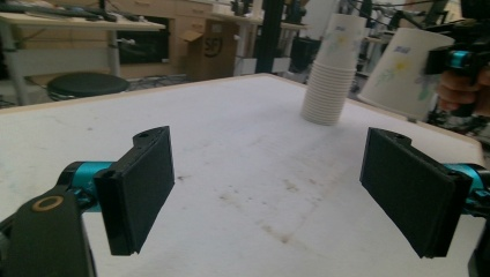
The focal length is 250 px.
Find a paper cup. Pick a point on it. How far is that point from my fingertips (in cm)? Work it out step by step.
Where the fingertips would meet: pixel (266, 154), depth ≈ 11.4 cm
Paper cup: pixel (399, 89), depth ≈ 26.4 cm
Ahead = object depth - fingertip depth = 26.4 - 11.4 = 15.0 cm
Right of the fingertips ≈ 15.4 cm
Down from the fingertips ≈ -5.9 cm
Distance = √(ahead² + right² + down²) = √(15.0² + 15.4² + (-5.9)²) = 22.3 cm
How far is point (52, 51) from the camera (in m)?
1.524
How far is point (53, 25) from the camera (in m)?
1.090
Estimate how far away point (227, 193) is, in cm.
24.7
